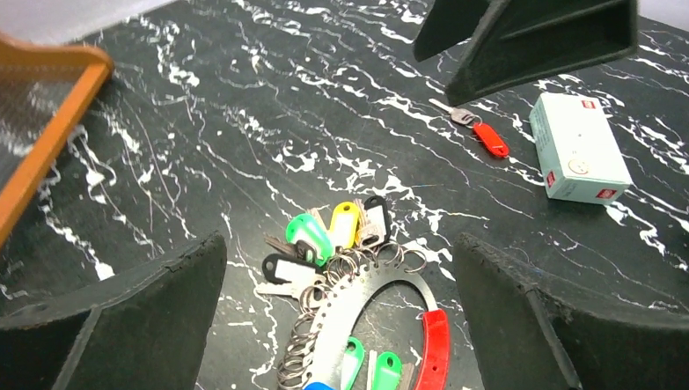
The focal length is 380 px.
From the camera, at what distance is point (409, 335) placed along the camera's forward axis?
267mm

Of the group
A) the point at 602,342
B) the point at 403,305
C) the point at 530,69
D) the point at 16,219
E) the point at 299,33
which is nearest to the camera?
the point at 602,342

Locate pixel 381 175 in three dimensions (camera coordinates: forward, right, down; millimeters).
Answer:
(356, 34, -18)

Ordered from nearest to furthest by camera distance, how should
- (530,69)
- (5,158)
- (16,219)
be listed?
1. (530,69)
2. (16,219)
3. (5,158)

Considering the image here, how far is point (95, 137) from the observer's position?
385 millimetres

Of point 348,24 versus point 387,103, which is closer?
point 387,103

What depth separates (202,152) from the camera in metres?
0.37

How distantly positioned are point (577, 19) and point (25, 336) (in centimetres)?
21.1

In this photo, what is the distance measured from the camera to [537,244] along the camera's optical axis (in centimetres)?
31.2

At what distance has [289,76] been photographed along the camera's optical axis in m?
0.45

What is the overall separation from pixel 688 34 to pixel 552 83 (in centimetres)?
25.1

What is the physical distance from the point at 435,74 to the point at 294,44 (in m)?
0.18

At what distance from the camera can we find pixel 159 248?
0.31m

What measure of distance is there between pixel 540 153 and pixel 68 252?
427 mm

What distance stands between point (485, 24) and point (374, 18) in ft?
1.32

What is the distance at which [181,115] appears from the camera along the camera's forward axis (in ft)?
1.33

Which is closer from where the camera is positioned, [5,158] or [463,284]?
[463,284]

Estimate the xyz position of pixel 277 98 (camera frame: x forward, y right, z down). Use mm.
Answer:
(423, -74, -108)

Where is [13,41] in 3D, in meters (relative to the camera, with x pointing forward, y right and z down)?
(0.404, -0.356, -0.165)

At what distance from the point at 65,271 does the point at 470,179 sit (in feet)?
1.14

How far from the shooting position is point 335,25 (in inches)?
20.36

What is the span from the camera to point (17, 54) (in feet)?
1.34
